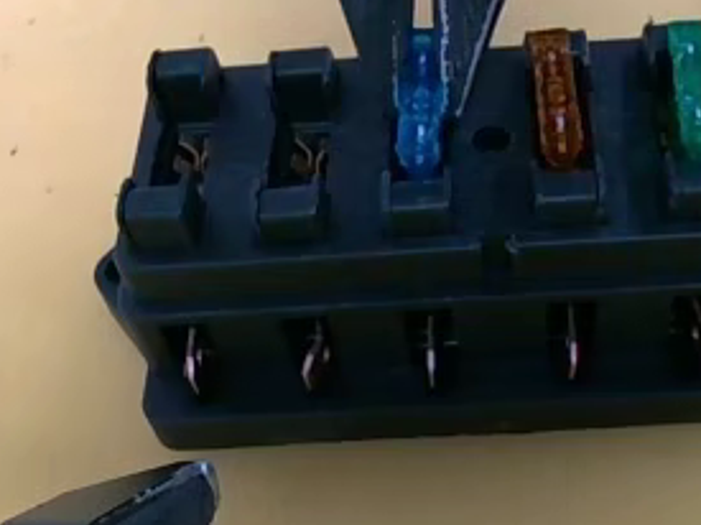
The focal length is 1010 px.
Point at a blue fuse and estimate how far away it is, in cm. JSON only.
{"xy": [421, 87], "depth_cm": 11.6}
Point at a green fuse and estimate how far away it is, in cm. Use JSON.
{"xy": [699, 105], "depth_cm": 11.5}
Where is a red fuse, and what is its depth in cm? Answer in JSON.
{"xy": [562, 138], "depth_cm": 11.4}
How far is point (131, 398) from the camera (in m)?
0.141
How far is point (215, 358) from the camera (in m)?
0.128
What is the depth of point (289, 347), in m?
0.126
